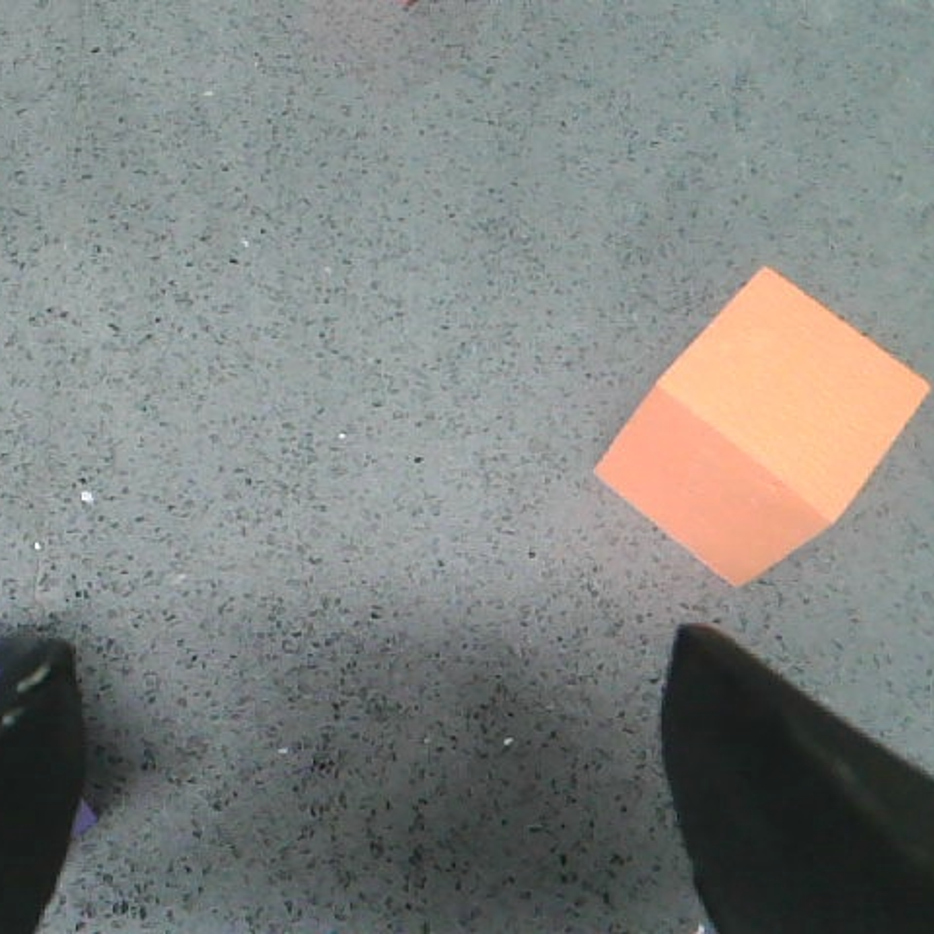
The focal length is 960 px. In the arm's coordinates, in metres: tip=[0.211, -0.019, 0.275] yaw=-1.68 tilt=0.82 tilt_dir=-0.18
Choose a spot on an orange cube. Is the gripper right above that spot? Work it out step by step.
Orange cube: pixel (763, 429)
Going straight down, the gripper lands at: (352, 832)
Offset right in the picture ~ 0.114 m
Offset up in the picture ~ 0.099 m
Picture right, in the arm's axes = (cos(yaw), sin(yaw)) = (cos(-1.68), sin(-1.68)) = (-0.109, -0.994)
Picture up, in the arm's axes = (-sin(yaw), cos(yaw)) = (0.994, -0.109)
Move = offset right * picture right + offset up * picture up = 0.114 * (-0.109, -0.994) + 0.099 * (0.994, -0.109) = (0.086, -0.124) m
Goal = tip + move = (0.211, -0.019) + (0.086, -0.124) = (0.297, -0.143) m
Length of the move = sqrt(0.086**2 + (-0.124)**2) = 0.151 m
Lined up (within 0.02 m)? 0.151 >= 0.02, so no
